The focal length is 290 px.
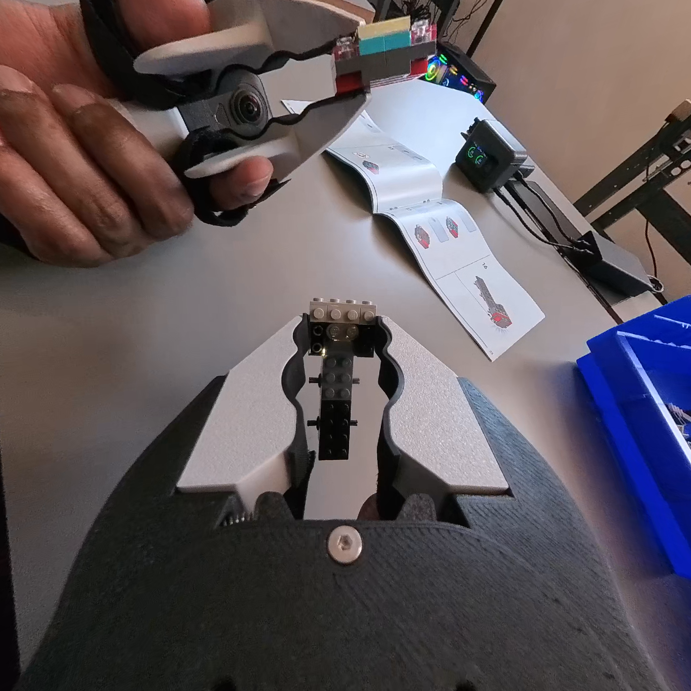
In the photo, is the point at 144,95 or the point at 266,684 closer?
the point at 266,684

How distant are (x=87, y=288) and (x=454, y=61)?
2.728 meters

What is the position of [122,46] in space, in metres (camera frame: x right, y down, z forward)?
(-0.082, -0.109, 0.106)

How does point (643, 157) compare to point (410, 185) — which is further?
point (643, 157)

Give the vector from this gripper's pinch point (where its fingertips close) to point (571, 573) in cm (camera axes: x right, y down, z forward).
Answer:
(4.1, 5.5, -10.2)

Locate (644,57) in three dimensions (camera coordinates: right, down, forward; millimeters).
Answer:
(1773, -1711, 1722)

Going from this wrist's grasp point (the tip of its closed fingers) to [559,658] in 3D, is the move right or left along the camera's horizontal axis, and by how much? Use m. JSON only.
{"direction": "right", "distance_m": 0.031}

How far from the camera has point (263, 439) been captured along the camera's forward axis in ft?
0.240

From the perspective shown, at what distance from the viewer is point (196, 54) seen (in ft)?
0.339

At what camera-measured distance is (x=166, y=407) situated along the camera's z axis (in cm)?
16.1

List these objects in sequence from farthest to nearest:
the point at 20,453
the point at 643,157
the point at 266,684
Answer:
the point at 643,157 → the point at 20,453 → the point at 266,684

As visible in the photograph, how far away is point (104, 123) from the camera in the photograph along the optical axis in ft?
0.357

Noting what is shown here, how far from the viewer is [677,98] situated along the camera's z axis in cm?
166.0

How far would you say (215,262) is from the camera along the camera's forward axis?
0.214 metres

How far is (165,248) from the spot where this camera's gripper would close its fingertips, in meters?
0.146

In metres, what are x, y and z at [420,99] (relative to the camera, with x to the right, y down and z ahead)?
(0.130, -0.428, 0.503)

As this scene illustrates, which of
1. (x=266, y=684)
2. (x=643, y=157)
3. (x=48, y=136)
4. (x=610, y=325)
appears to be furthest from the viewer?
(x=643, y=157)

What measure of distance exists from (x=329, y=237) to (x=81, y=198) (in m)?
0.183

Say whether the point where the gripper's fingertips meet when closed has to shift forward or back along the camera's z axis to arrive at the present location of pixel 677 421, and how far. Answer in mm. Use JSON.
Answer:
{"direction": "forward", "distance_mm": 168}

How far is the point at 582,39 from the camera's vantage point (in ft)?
6.262

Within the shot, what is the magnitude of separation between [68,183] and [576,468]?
0.371 metres

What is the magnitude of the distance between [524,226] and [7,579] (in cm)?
55.2

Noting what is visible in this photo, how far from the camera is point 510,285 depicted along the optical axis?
1.112 feet

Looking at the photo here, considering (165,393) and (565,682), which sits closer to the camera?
(565,682)

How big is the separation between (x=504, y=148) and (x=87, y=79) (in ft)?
1.422

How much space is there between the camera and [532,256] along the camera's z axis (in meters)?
0.393

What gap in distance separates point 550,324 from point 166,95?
0.384 metres
